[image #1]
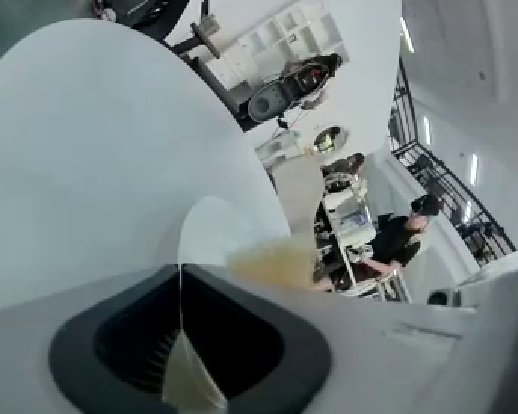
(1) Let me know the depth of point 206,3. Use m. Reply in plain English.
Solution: It's 1.27 m away.
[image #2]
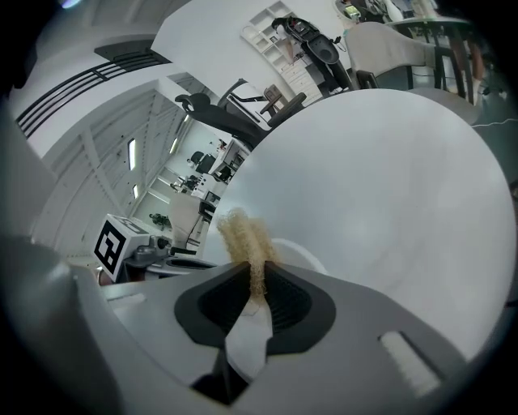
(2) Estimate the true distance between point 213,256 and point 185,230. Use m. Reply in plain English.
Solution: 0.81 m or so.
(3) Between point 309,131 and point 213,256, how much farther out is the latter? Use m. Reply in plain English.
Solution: Close to 0.04 m.
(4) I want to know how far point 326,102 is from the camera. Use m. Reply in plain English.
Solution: 0.20 m or so.
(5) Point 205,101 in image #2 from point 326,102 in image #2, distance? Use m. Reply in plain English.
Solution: Around 0.86 m, point to point.
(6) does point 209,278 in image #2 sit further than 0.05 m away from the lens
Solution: Yes.
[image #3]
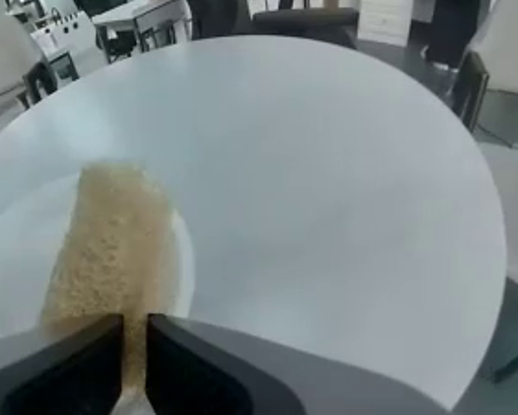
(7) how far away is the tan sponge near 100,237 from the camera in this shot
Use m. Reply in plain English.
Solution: Roughly 0.10 m.
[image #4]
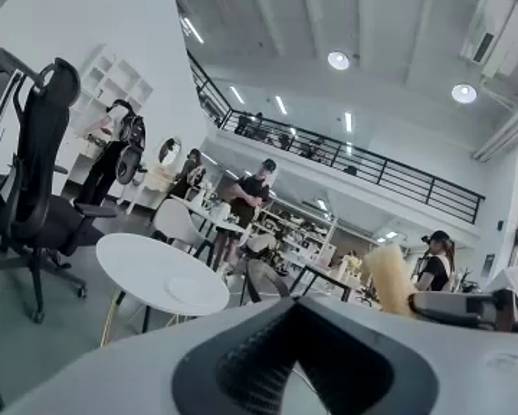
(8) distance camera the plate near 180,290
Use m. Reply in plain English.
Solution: It's about 0.62 m away.
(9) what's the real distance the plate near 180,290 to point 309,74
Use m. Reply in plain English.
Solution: Somewhere around 5.82 m.
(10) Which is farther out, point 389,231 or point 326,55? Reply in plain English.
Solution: That would be point 389,231.
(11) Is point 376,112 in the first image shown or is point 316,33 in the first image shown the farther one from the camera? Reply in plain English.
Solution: Farther: point 376,112 in the first image shown
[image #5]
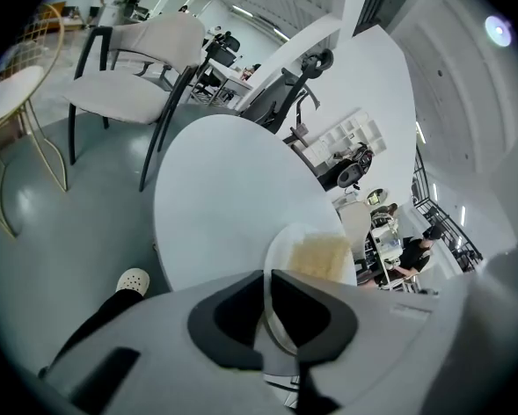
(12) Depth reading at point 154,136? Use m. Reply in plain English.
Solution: 0.42 m from the camera.
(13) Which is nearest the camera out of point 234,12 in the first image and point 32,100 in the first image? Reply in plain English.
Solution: It's point 32,100 in the first image.
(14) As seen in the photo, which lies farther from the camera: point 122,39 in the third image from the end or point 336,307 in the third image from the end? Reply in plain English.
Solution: Point 122,39 in the third image from the end is further.
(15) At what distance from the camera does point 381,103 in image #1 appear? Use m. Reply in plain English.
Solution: Somewhere near 3.04 m.
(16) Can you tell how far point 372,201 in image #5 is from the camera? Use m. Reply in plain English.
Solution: 2.48 m.
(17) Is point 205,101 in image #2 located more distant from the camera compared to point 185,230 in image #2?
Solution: No.
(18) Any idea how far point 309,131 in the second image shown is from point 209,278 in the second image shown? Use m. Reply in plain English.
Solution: About 0.26 m.
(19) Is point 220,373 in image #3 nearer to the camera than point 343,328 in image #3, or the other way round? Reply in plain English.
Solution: That would be point 220,373 in image #3.
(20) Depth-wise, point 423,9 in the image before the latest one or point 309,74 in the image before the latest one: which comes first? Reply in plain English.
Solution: Point 423,9 in the image before the latest one is the nearer one.
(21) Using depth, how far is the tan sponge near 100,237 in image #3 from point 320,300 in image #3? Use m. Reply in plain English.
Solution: That's roughly 0.11 m.
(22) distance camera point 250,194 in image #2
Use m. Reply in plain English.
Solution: Approximately 0.25 m.
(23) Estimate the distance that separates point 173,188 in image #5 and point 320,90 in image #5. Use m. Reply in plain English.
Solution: Best guess: 3.09 m.
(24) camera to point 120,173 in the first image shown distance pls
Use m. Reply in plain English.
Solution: That's 0.12 m.
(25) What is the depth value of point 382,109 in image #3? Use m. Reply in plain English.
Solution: I'd estimate 0.24 m.
